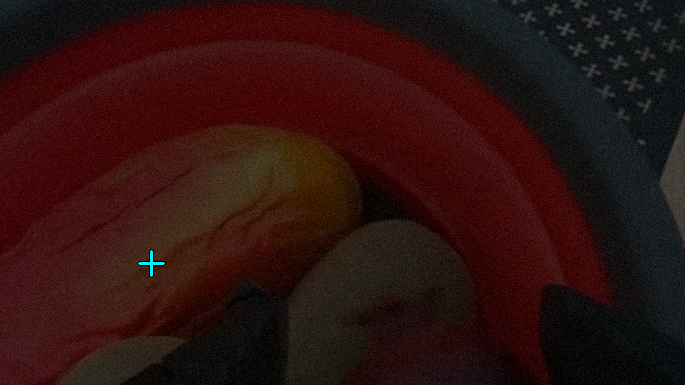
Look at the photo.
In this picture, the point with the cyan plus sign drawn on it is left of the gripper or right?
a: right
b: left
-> b
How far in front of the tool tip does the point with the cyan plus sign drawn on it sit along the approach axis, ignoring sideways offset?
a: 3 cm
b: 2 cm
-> a
